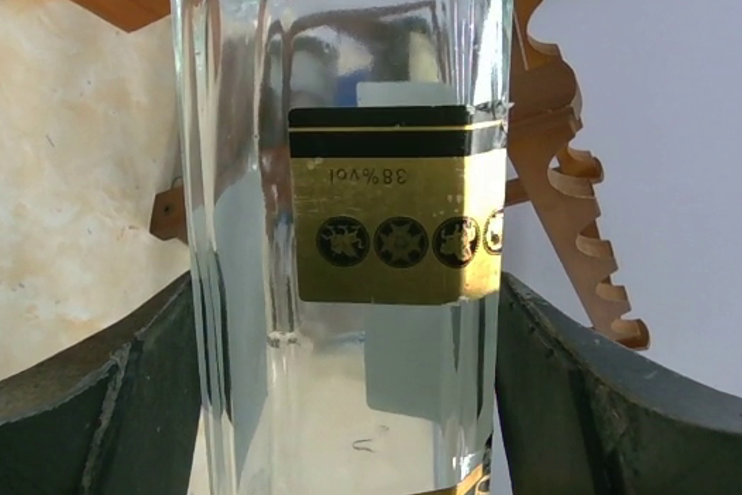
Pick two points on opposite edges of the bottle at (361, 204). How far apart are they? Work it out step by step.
Physical span ≈ 5.7 cm
Edges: (186, 204), (502, 204)
Apparent span = 502 - 186 = 316 px
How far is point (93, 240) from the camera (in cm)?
34.9
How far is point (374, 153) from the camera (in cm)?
9.9
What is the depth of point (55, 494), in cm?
6.7
